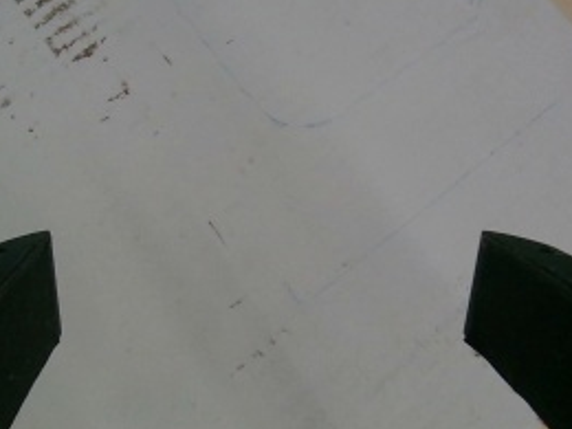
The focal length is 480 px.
Input: How much distance separates the camera from the spot at (86,225) in millimeters?
Output: 243mm
Input: How distant is the spot at (192,225) from the spot at (86,225) in millimeters?
Output: 56mm
Input: Please determine whether the spot at (260,78) is closer to the camera than the spot at (115,386). Return a boolean.
Output: false
Input: Give me the depth of the spot at (482,64). Report lengths in millimeters.
Output: 315mm
Input: Depth reading at the spot at (403,185) in millimeters?
Output: 283mm
Input: Find out if the spot at (192,225) is farther than 480mm from the camera
Return a boolean.
Output: false
